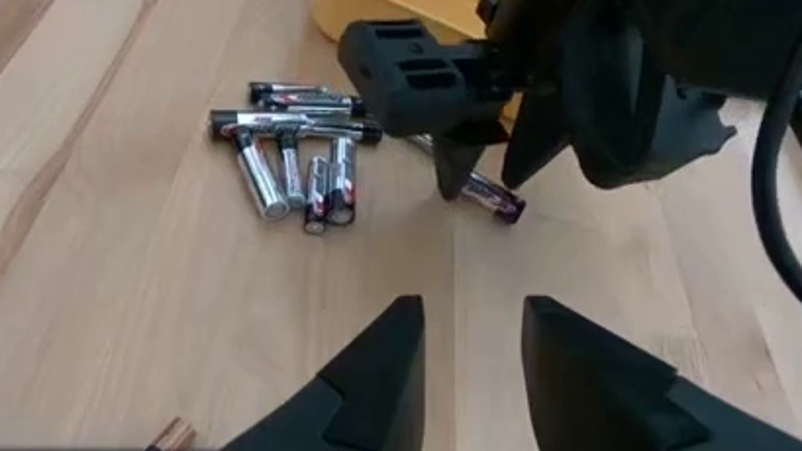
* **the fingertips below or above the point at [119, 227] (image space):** below
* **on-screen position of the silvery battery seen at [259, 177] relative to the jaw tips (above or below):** above
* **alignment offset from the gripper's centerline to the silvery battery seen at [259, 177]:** left: 8.5cm, down: 3.7cm
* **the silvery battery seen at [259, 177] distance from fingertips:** 21.6cm
